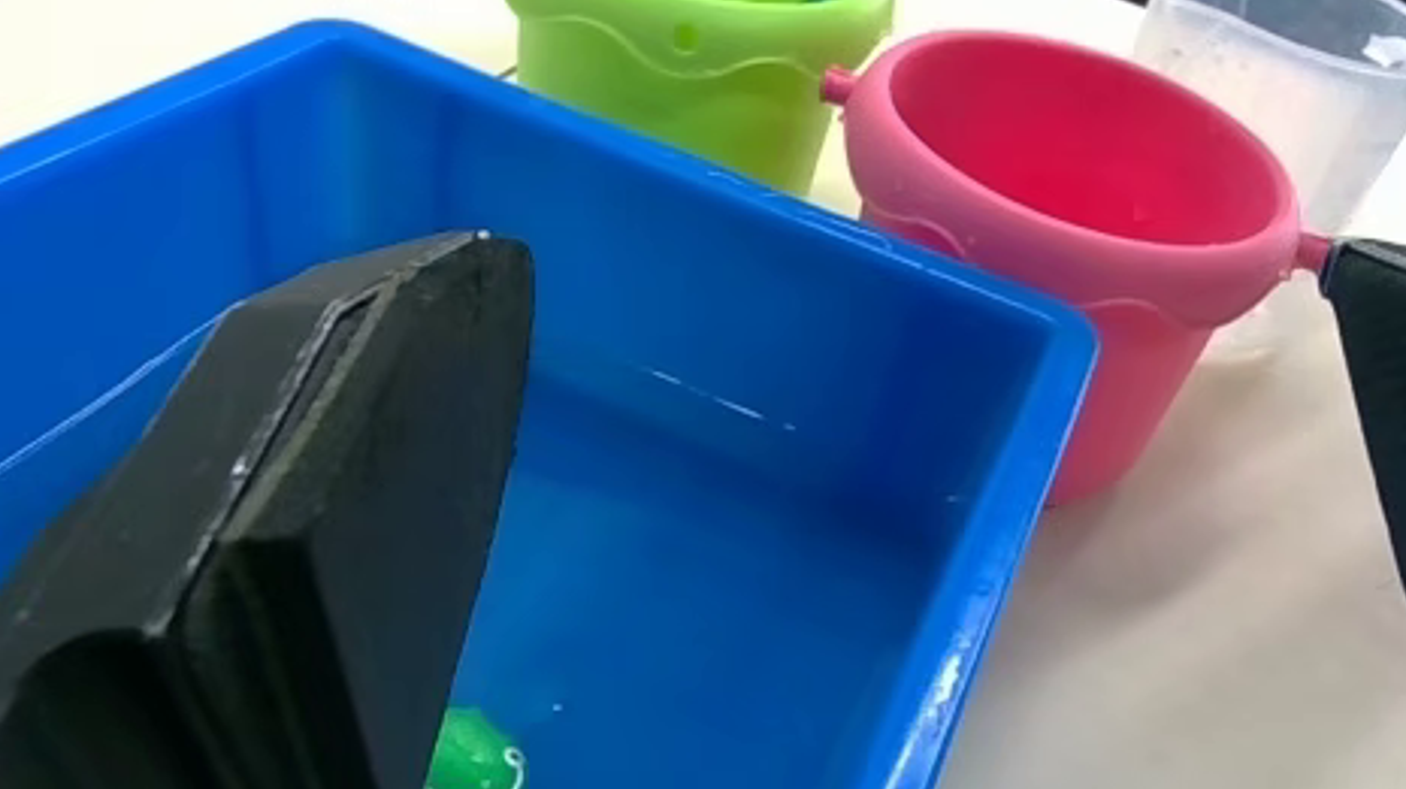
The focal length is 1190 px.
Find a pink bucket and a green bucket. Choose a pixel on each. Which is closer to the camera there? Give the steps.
Pink bucket: at (1044, 161), depth ≈ 33.8 cm
Green bucket: at (718, 77), depth ≈ 29.1 cm
Depths: 29.1 < 33.8
Closer to the camera: green bucket
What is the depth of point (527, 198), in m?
0.268
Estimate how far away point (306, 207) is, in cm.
26.9
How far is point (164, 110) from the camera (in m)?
0.225
